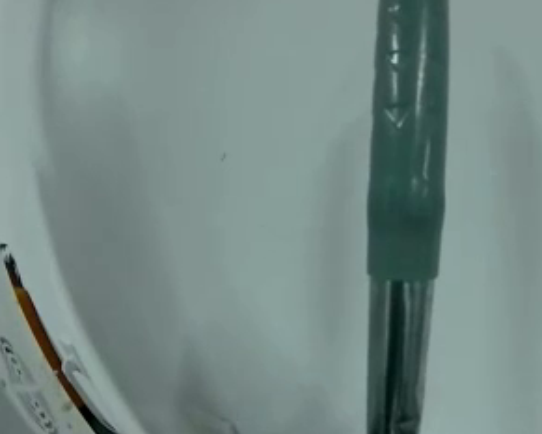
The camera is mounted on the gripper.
Could you check which is nearer to the camera, the broom @ (406, 99) or point (339, 250)? Answer in JSON. Answer: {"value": "broom @ (406, 99)"}
Which has the larger distance to the camera, point (261, 360) or point (447, 278)? Answer in JSON. Answer: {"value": "point (261, 360)"}
Point (330, 433) — depth, in inches? Answer in JSON. Answer: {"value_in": 7.6}
Camera-to-point (131, 401) range, in inches? Answer in JSON. Answer: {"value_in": 17.5}
what depth is point (341, 408) at
Give it in inches. Answer in JSON. Answer: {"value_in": 7.0}
Depth reading at point (177, 257), in inches? Answer in JSON. Answer: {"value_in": 9.2}
Tell me how far it is between point (177, 257) and point (339, 250). Give it in inches. Answer in JSON. Answer: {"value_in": 5.5}
